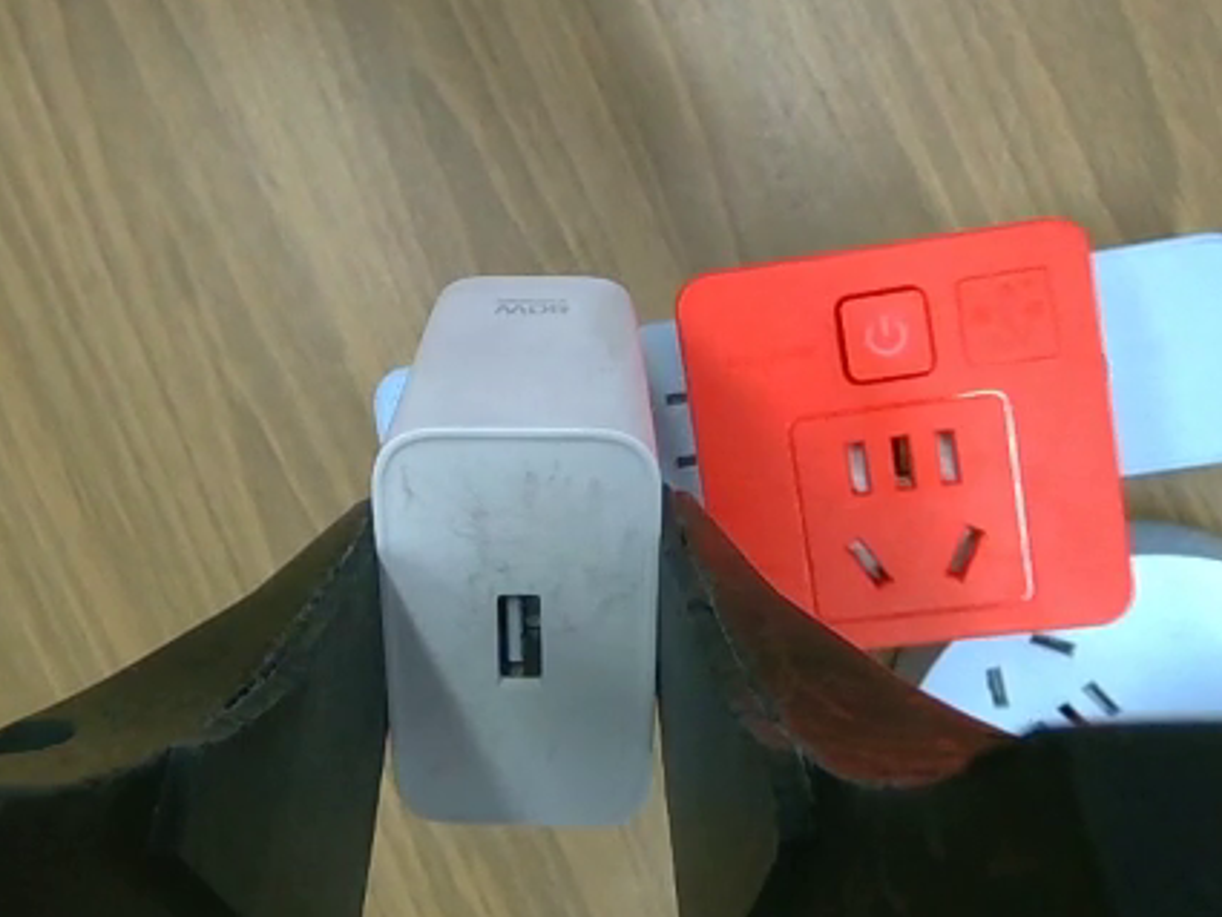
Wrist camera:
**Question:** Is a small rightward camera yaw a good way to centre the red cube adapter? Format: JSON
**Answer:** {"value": "yes"}

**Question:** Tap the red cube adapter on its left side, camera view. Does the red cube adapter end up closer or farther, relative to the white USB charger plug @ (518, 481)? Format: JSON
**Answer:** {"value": "farther"}

